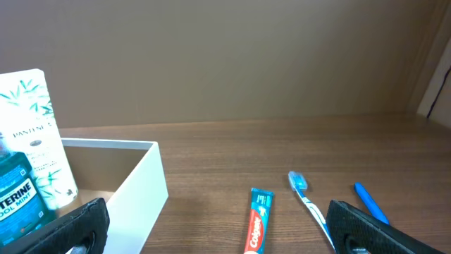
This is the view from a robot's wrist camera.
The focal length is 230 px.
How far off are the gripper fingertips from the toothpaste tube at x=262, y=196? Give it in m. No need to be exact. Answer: 0.27 m
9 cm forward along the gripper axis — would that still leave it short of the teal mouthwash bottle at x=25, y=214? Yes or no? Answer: yes
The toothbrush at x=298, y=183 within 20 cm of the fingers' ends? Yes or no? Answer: no
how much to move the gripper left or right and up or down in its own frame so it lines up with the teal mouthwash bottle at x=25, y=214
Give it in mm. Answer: 231 mm left, 132 mm down
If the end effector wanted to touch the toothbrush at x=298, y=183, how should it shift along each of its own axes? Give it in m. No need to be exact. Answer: 0.12 m right, 0.17 m down, 0.23 m forward
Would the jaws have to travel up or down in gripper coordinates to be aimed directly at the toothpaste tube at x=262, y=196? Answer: down
